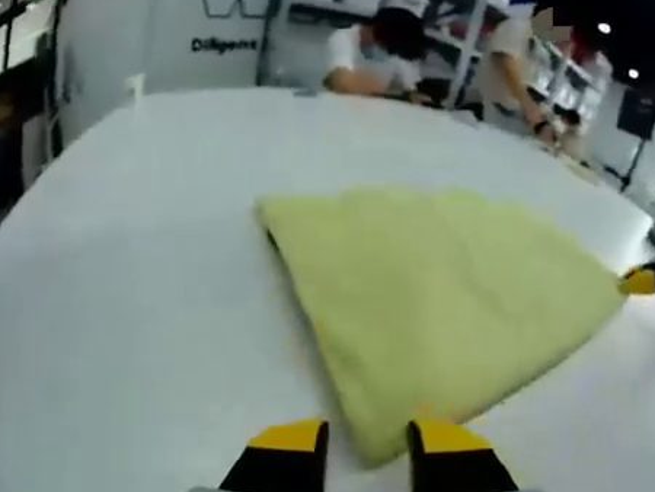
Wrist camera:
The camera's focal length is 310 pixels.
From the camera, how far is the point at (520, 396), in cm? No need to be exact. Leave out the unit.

14

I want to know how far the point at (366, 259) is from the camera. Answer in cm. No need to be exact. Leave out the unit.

21

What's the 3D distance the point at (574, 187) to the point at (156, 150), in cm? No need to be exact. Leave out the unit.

105

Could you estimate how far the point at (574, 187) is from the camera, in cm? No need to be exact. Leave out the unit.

72

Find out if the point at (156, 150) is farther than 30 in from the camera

No.

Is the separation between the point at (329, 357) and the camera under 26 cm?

Yes.

